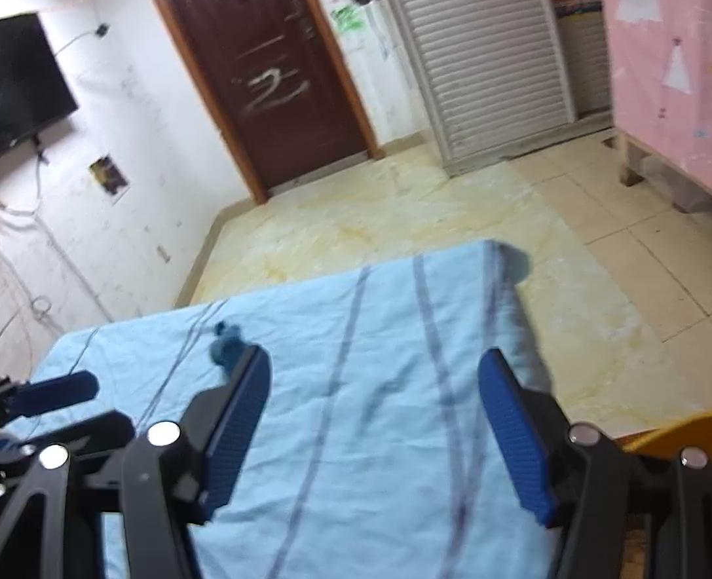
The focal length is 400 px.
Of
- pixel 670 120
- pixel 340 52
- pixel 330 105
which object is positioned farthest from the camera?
pixel 330 105

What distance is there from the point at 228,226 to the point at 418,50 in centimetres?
166.0

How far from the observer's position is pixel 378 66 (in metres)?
2.134

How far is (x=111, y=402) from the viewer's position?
1.046 ft

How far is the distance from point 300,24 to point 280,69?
30.5cm

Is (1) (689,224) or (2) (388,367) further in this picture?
(1) (689,224)

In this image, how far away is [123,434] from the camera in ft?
0.466

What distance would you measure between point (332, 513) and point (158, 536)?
5.90 inches

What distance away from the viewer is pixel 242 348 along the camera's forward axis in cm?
28.6

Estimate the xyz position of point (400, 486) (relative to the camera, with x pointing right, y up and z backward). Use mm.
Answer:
(21, -97, -181)

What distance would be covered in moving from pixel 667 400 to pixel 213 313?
1.018 meters

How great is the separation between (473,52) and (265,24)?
1.265m

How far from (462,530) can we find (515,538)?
24mm

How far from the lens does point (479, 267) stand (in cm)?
27.4

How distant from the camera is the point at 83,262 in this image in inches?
53.12

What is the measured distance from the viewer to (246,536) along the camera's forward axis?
0.184 m

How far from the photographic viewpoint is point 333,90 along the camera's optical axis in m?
2.249

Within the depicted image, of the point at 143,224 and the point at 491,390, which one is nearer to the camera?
the point at 491,390

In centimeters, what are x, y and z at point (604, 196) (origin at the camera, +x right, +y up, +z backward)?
(101.3, 36.4, -139.4)

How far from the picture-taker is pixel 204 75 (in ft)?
6.940

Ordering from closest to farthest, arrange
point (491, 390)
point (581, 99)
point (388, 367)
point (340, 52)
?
point (491, 390), point (388, 367), point (581, 99), point (340, 52)

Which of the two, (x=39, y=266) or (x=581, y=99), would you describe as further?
(x=581, y=99)

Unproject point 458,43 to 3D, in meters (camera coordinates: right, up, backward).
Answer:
(0.459, 1.105, -1.537)
